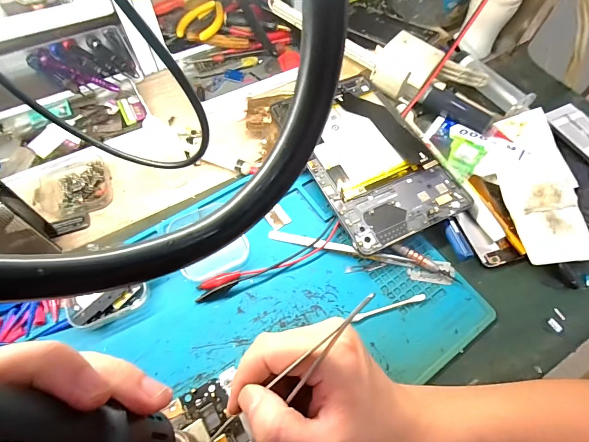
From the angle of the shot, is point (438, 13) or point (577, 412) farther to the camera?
point (438, 13)

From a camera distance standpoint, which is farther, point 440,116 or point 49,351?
point 440,116

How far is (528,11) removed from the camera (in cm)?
42.8

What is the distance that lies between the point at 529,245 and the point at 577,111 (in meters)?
0.23

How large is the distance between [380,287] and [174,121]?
294mm

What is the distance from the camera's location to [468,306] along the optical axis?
30.2cm

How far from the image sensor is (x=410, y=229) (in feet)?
1.05

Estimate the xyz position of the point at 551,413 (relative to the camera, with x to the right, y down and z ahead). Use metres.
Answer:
(0.170, 0.127, 0.227)

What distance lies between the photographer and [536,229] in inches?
12.59

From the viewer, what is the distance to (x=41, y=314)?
0.28m

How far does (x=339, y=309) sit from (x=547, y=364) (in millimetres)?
174

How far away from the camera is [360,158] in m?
0.36

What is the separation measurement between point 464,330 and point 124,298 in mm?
289

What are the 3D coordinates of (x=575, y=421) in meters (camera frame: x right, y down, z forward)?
(0.182, 0.130, 0.221)

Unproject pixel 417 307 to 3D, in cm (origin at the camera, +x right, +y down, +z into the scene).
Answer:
(10.8, 7.6, 30.1)

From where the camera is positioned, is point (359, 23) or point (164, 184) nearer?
point (164, 184)

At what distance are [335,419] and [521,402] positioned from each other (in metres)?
0.14

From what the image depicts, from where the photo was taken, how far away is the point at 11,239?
0.938 ft

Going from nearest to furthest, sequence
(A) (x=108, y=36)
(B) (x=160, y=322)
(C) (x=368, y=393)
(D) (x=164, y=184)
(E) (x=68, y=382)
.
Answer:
1. (E) (x=68, y=382)
2. (C) (x=368, y=393)
3. (B) (x=160, y=322)
4. (D) (x=164, y=184)
5. (A) (x=108, y=36)

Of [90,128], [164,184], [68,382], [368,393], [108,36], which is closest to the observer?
[68,382]

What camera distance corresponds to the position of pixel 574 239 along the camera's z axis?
321mm

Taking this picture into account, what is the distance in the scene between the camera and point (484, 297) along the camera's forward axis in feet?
1.00

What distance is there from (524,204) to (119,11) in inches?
17.93
